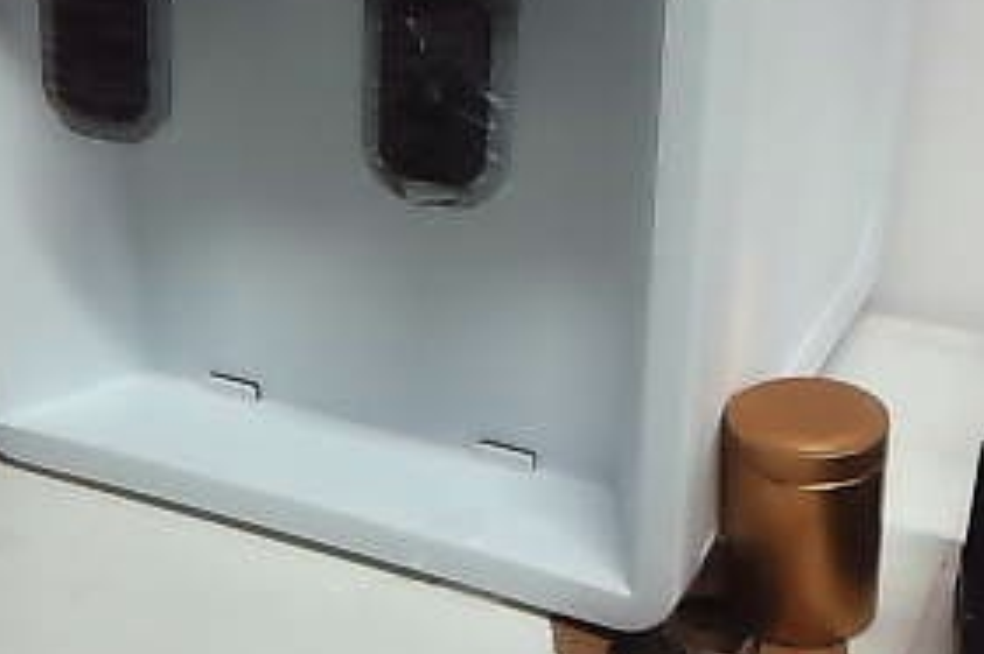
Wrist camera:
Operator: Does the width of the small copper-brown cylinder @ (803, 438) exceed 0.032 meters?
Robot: Yes.
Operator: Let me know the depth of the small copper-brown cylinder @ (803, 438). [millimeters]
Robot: Around 437 millimeters.
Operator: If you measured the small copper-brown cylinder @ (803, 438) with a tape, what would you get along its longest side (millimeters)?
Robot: around 76 millimeters
